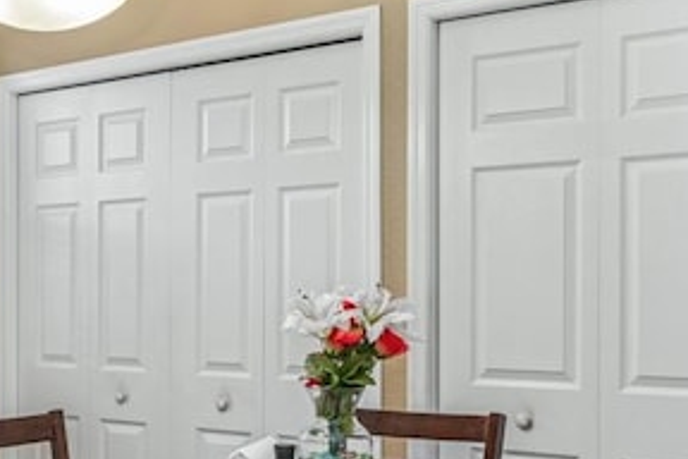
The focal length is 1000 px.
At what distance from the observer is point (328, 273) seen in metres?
3.16

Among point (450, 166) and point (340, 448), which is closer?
point (340, 448)

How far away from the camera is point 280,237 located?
3.24 meters

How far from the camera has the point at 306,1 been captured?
10.5ft

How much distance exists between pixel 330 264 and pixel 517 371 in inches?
26.1

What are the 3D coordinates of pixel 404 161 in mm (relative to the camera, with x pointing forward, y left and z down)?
(3021, -173, -198)

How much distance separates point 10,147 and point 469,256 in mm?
1905

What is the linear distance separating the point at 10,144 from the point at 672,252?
2.43m

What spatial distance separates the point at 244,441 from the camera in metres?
3.29

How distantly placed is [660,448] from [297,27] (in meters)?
1.62

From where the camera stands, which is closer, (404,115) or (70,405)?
(404,115)

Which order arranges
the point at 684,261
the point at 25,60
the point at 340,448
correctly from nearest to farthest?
the point at 340,448 < the point at 684,261 < the point at 25,60

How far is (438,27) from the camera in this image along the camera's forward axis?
120 inches

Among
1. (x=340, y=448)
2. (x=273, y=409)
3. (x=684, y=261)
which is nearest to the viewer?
(x=340, y=448)

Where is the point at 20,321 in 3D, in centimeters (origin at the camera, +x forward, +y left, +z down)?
(377, 126, 36)

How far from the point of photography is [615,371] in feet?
8.96

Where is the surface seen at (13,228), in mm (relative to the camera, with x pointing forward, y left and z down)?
(3781, 1287, -7)

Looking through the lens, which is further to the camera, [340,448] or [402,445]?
[402,445]

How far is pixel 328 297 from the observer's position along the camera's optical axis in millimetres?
2015

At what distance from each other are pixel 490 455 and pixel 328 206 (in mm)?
1116

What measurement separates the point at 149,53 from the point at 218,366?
1.11m

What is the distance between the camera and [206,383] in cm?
336

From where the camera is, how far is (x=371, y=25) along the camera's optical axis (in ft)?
10.1
